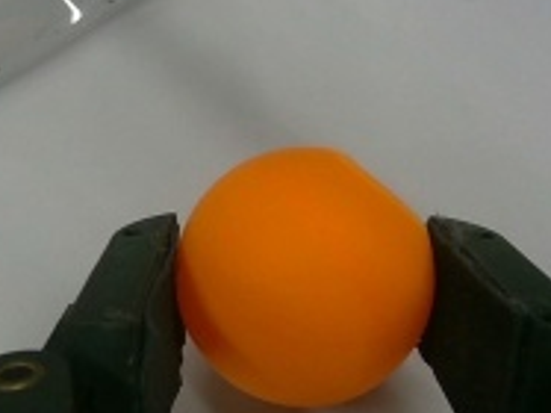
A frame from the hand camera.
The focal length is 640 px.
**Question:** Where along the depth axis is the surface at (331, 210), counting from the camera?
A. 7.5 cm
B. 17.1 cm
C. 11.3 cm
**Answer:** A. 7.5 cm

**Question:** i need the depth for the surface at (369, 25)
A. 7.8 cm
B. 3.8 cm
C. 16.0 cm
**Answer:** C. 16.0 cm

**Question:** Quick one: depth of the surface at (175, 107)?
A. 24.8 cm
B. 8.6 cm
C. 14.6 cm
D. 5.0 cm
**Answer:** C. 14.6 cm

**Question:** Estimate depth: the surface at (39, 252).
A. 24.9 cm
B. 12.8 cm
**Answer:** B. 12.8 cm

**Question:** Pick the nearer of the surface at (419, 13) and the surface at (396, 343).
A. the surface at (396, 343)
B. the surface at (419, 13)
**Answer:** A. the surface at (396, 343)

**Question:** How long would a straight line from the surface at (396, 343) to the surface at (369, 25) be?
A. 3.1 cm
B. 10.1 cm
C. 5.6 cm
**Answer:** B. 10.1 cm

**Question:** Give the depth of the surface at (113, 314) relative to the camera.
A. 6.8 cm
B. 1.5 cm
C. 3.2 cm
**Answer:** A. 6.8 cm

**Question:** Can you measure the surface at (39, 252) to the surface at (175, 107)?
A. 12.6 cm
B. 2.6 cm
C. 7.5 cm
D. 4.4 cm
**Answer:** D. 4.4 cm

